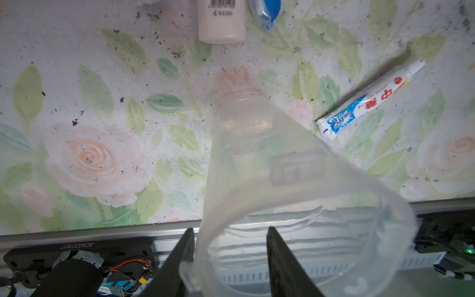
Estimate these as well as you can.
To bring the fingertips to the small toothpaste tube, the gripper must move 14.1cm right, 5.5cm up and 10.5cm forward.
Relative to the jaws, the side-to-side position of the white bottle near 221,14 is 0.8cm left.
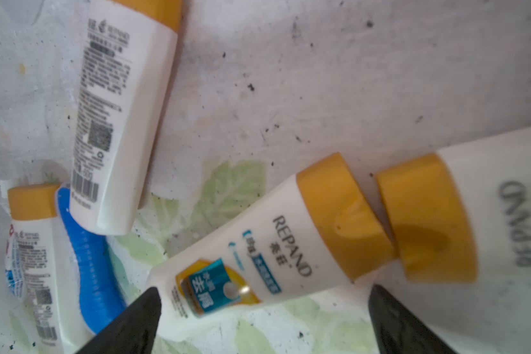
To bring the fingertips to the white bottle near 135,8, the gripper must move 5.1cm left, 10.4cm up and 4.0cm forward.
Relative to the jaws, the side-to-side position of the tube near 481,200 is 6.0cm right.
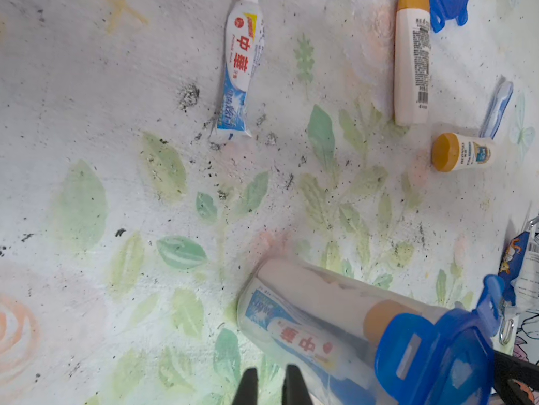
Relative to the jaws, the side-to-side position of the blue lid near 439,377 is 7.5cm right.
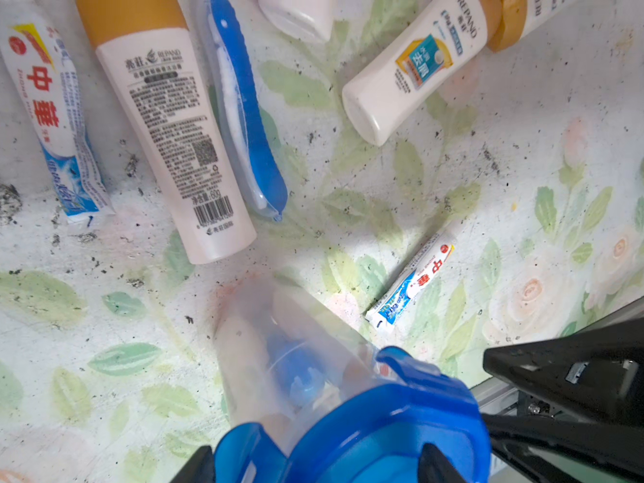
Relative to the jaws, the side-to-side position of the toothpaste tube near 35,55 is 12.2cm left.
